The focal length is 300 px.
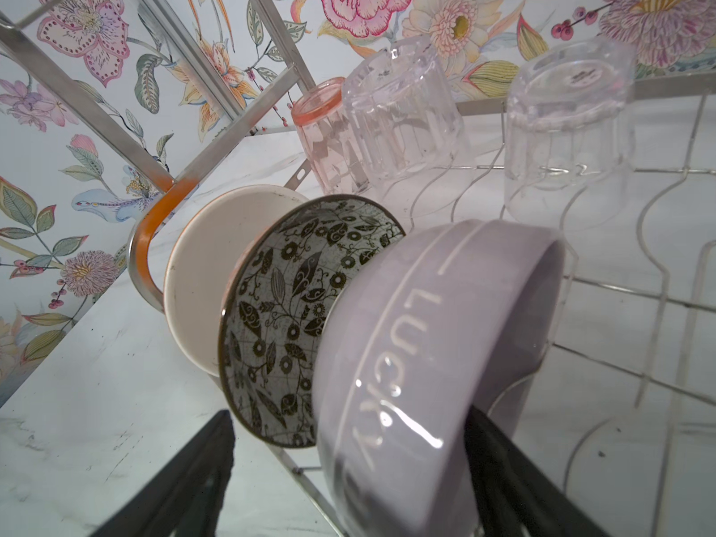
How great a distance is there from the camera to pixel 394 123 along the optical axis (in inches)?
7.92

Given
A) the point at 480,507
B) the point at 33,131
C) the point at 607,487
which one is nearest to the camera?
the point at 480,507

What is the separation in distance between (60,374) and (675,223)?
736 millimetres

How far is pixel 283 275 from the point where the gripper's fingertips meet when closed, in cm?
9.8

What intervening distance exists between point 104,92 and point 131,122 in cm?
6.0

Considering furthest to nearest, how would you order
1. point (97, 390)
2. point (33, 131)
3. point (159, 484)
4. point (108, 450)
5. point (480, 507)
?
point (33, 131), point (97, 390), point (108, 450), point (480, 507), point (159, 484)

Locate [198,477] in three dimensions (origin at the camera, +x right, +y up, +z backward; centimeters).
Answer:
(-3.9, -4.8, -7.4)

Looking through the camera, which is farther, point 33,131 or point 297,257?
point 33,131

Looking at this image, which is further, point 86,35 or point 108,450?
point 86,35

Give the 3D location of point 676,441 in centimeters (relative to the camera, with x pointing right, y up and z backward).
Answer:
(14.9, -7.6, -15.2)

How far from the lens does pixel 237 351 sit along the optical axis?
0.145 meters

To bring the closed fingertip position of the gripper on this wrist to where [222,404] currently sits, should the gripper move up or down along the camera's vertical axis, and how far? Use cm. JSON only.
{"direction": "down", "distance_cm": 7.3}

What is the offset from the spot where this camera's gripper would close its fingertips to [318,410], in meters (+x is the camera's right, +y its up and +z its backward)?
(-0.007, 0.007, 0.005)

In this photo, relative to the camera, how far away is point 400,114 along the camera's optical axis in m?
0.195

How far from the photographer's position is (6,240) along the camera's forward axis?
489 millimetres

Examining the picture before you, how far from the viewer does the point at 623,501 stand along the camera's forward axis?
0.488 ft

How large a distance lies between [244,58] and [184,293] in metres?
0.597

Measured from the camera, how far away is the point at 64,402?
1.332 feet

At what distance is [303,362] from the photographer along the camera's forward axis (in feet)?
0.610

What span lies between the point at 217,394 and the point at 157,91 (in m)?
0.623

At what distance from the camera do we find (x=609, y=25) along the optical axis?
11.47 inches

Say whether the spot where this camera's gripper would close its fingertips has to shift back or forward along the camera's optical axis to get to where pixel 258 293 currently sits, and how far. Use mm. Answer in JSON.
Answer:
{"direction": "forward", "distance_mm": 67}

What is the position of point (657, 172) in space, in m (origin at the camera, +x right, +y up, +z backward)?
(0.213, 0.064, -0.221)

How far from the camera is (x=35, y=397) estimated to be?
1.479ft

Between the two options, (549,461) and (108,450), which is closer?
(549,461)

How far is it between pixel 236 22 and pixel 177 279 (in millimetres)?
569

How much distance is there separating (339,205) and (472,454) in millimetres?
108
